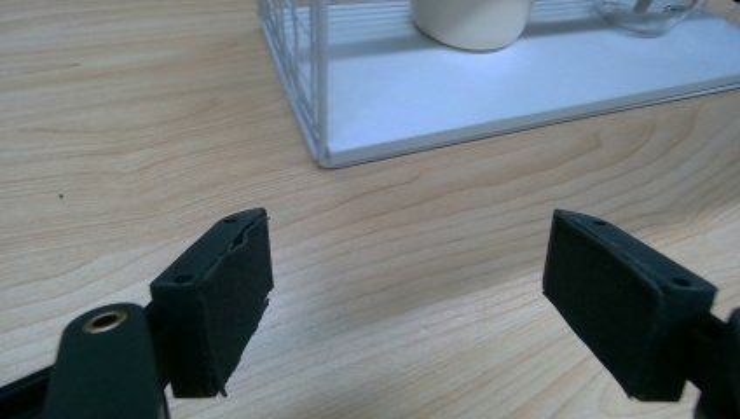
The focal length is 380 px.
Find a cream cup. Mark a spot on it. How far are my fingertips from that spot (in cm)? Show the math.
Where the fingertips would meet: at (402, 234), depth ~ 11.4 cm
Cream cup: at (472, 21), depth ~ 24.4 cm
Ahead = object depth - fingertip depth = 24.4 - 11.4 = 13.0 cm
Right of the fingertips ~ 5.6 cm
Down from the fingertips ~ -12.9 cm
Distance = sqrt(ahead**2 + right**2 + down**2) = sqrt(13.0**2 + 5.6**2 + (-12.9)**2) = 19.2 cm
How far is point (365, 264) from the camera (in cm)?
17.3
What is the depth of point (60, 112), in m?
0.21
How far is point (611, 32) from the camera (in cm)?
30.2
